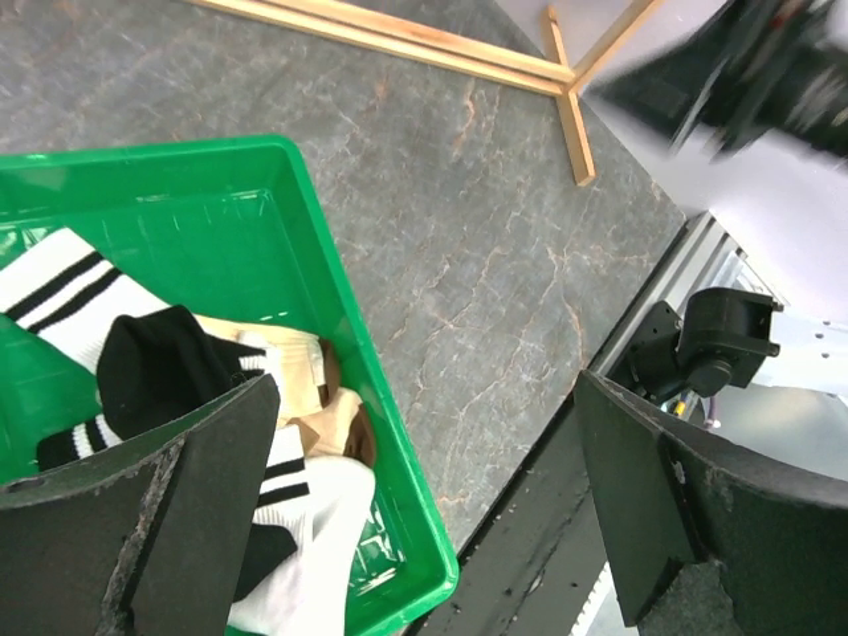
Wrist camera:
<question>Tell me whether the jaws would still fall short of the green tray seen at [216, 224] once pushed 12 cm along their axis.</question>
<answer>yes</answer>
<question>Operator question: is the green tray on the right of the gripper?</question>
<answer>no</answer>
